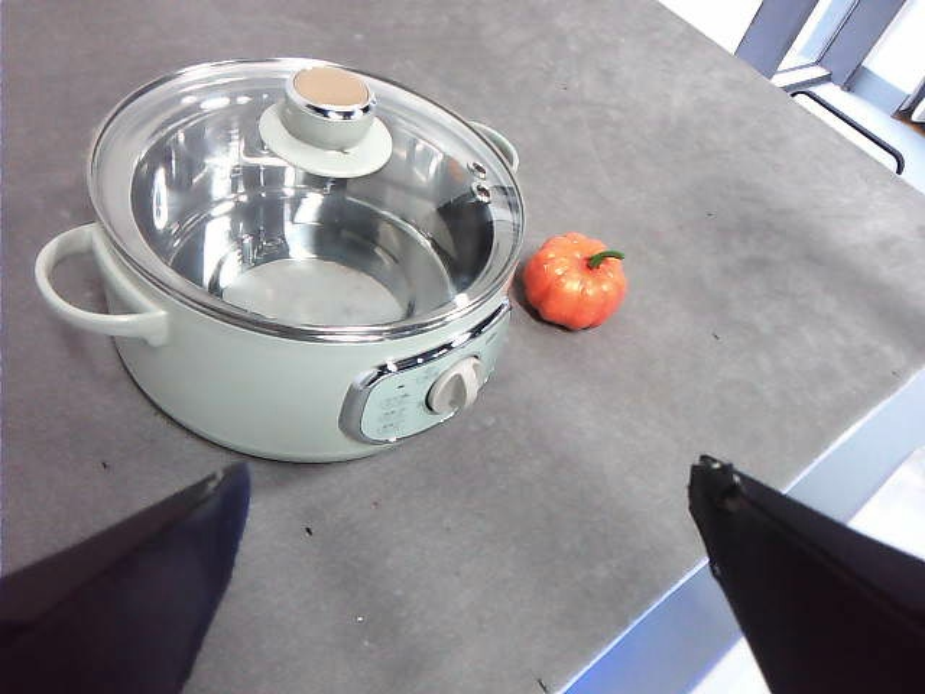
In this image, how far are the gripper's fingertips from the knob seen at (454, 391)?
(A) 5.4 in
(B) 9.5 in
B

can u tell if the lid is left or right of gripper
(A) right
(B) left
B

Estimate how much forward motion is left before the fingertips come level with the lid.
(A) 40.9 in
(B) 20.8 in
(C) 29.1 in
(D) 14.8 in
D

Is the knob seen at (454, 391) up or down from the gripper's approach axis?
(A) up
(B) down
B

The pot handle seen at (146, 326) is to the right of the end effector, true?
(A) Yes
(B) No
B

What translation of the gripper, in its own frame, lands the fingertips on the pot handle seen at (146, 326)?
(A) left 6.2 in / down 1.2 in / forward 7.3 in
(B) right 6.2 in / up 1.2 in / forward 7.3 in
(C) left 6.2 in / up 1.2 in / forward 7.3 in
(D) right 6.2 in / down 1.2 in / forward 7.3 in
A

